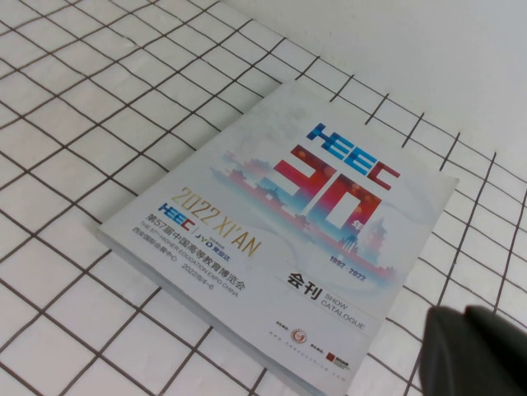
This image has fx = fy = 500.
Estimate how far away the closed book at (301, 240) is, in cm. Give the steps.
Physical span ≈ 21.7 cm
Edges: (178, 167), (395, 296)
Span in the image = sqrt((395 - 178)^2 + (296 - 167)^2) = 252 px
Distance from the camera = focal length * physical span / span in the image = 500 * 21.7 / 252 = 43.1 cm
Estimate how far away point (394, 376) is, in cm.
38.8
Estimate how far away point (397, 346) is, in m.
0.406
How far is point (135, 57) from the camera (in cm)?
53.2
